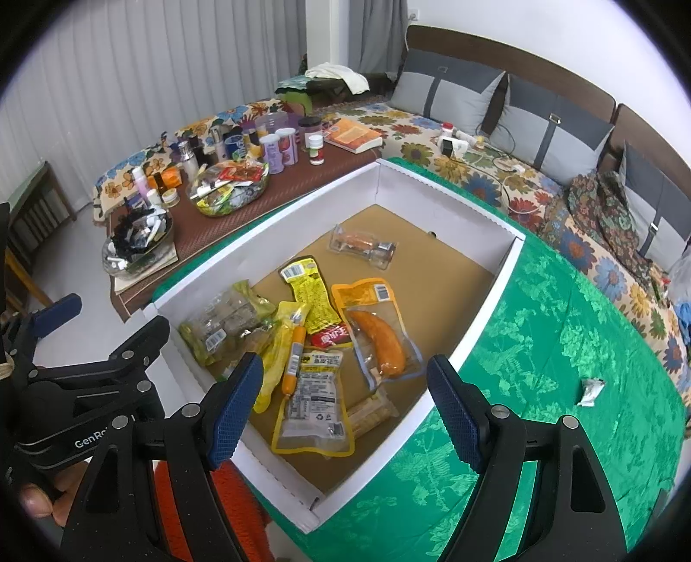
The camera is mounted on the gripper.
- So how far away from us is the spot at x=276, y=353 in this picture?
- ~32.2cm
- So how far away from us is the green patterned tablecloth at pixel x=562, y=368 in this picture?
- ~31.2cm
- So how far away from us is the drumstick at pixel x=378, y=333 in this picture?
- ~34.3cm
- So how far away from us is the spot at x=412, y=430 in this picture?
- ~20.5cm
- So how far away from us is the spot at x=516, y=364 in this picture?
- ~32.6cm
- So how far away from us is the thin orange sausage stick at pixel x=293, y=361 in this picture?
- ~30.7cm
